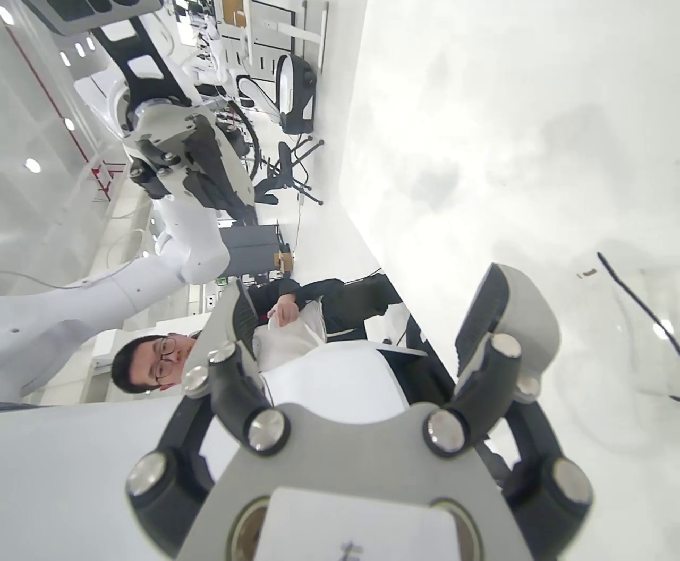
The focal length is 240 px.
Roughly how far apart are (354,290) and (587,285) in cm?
83.1

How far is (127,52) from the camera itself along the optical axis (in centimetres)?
18.9

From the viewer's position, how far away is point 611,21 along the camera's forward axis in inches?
5.81

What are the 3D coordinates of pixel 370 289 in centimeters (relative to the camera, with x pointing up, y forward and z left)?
(-10.8, 94.2, -3.8)

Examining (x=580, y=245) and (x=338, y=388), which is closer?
(x=580, y=245)

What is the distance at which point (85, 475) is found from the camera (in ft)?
0.76

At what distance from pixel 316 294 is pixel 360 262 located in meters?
1.11

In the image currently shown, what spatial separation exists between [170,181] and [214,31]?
2834 millimetres

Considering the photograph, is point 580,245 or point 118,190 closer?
point 580,245

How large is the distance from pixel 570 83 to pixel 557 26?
0.148ft

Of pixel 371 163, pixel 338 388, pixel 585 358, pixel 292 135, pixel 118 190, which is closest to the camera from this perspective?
pixel 585 358

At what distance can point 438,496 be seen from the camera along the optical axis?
51 millimetres

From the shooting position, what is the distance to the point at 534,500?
0.06 meters

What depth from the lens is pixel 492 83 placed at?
0.715 feet

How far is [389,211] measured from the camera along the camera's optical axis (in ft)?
1.28

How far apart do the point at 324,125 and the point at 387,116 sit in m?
2.46

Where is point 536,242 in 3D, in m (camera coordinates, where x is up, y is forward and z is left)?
(0.017, 0.202, -0.150)

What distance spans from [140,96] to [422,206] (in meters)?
0.31

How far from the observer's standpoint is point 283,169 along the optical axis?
2.63 metres

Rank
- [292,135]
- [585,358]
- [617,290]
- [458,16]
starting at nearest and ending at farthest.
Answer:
1. [617,290]
2. [585,358]
3. [458,16]
4. [292,135]

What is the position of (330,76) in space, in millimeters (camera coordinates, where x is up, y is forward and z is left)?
(1716, 2184, 280)

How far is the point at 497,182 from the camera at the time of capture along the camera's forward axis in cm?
22.4

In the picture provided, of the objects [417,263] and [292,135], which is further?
[292,135]
